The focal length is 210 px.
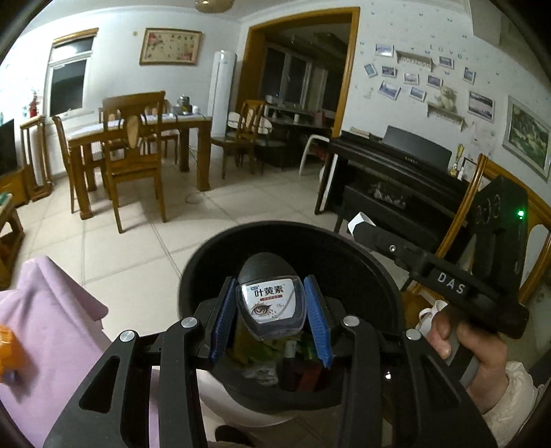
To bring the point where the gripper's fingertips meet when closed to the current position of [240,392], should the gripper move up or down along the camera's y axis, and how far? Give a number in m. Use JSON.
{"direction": "down", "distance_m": 0.083}

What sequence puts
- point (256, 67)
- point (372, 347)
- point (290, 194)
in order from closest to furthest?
point (372, 347) < point (290, 194) < point (256, 67)

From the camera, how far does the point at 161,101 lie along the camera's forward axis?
103.2 centimetres

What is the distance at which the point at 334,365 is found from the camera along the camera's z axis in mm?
63

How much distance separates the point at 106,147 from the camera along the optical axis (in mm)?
1016

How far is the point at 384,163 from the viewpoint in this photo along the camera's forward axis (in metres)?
1.31

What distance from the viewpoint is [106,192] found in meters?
1.84

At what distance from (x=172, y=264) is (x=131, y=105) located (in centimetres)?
105.4

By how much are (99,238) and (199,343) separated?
174.6 cm

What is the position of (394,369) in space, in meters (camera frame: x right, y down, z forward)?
(0.048, 0.054, 0.059)

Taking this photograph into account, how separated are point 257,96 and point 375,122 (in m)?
2.51

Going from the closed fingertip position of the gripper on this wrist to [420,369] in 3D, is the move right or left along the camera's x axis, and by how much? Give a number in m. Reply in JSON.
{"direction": "right", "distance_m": 0.049}

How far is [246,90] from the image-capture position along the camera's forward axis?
121.96 inches

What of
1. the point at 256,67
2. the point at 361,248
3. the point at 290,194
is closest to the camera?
the point at 361,248

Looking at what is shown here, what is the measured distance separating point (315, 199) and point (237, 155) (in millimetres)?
1346

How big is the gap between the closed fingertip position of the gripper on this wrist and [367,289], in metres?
0.22

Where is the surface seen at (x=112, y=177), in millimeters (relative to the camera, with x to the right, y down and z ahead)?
(-1118, -372, 1158)

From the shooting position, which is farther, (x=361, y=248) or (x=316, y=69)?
(x=316, y=69)

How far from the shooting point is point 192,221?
5.356 feet

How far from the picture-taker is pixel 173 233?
1475mm

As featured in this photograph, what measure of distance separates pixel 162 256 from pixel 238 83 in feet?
10.37

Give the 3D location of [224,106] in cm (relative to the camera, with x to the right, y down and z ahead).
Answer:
(-73.4, -197.1, 291.5)

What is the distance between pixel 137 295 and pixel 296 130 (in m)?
3.16

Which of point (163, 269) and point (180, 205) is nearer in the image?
point (163, 269)

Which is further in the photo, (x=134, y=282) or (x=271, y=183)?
(x=271, y=183)

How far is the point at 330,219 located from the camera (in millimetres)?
2005

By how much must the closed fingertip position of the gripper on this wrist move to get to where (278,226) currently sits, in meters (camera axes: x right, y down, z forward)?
(0.012, -0.041, 0.208)
